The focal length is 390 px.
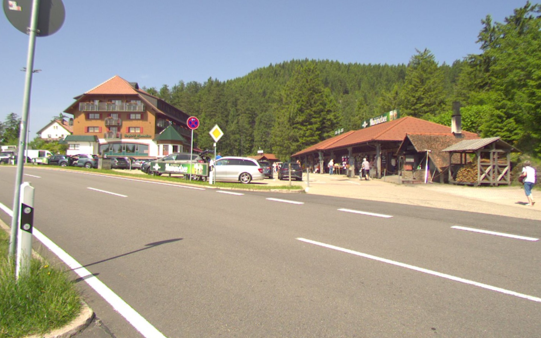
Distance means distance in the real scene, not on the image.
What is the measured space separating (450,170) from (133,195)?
68.2ft

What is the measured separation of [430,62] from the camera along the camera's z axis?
6879 cm

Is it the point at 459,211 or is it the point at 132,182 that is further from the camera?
the point at 132,182

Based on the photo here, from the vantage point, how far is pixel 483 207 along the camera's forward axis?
529 inches

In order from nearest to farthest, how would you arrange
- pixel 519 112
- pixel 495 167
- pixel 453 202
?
pixel 453 202
pixel 495 167
pixel 519 112

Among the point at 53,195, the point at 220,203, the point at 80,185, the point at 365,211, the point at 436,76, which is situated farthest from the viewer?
the point at 436,76

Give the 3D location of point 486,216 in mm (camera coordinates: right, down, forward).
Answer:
(5603, 1191, 10201)

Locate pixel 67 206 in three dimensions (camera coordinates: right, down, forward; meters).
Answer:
(-5.63, 1.01, 10.72)

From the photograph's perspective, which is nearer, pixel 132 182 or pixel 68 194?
pixel 68 194

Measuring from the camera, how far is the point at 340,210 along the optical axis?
10.4 meters

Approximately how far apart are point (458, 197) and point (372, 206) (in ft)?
29.3

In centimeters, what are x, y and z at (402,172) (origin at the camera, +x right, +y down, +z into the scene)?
(1061, 25, 3120)

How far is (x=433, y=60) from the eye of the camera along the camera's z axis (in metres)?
69.2

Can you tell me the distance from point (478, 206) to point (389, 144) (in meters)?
19.1

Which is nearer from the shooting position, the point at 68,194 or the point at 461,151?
the point at 68,194

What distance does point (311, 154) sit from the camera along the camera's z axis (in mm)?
53102

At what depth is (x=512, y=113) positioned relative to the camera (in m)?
25.9

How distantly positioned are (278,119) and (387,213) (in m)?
66.2

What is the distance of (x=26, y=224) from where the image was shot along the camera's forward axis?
8166mm

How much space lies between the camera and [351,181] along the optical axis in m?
31.6

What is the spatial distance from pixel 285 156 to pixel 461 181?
49127mm

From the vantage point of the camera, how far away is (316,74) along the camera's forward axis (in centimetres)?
7451

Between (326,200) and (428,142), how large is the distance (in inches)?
762
